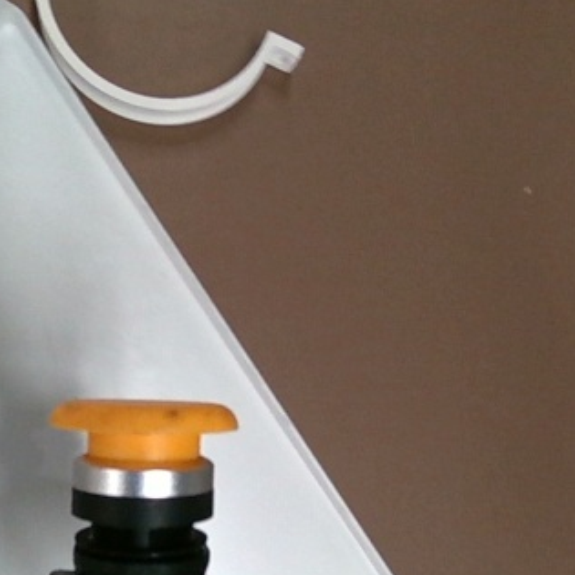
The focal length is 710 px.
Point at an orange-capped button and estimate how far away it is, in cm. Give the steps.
Location: (134, 435)
Edge pixels: (144, 400), (144, 468)
Size in the image = 468 - 400 = 68 px
True size ≈ 1.4 cm
Depth = focal length × true size / size in the image = 710 × 1.4 / 68 = 14.6 cm
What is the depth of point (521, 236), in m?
0.512
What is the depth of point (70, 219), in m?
0.256
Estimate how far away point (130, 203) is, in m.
0.261
